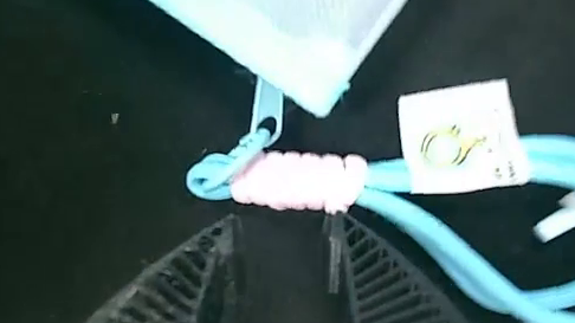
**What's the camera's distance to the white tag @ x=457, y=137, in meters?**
It's roughly 0.147 m from the lens.

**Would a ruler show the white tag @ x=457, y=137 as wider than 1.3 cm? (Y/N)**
Y

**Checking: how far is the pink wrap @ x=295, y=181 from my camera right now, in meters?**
Around 0.143 m.

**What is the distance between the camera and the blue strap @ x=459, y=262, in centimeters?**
Looks like 14.4 cm.

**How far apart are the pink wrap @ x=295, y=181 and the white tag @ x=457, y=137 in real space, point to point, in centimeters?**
Just about 4.6 cm.

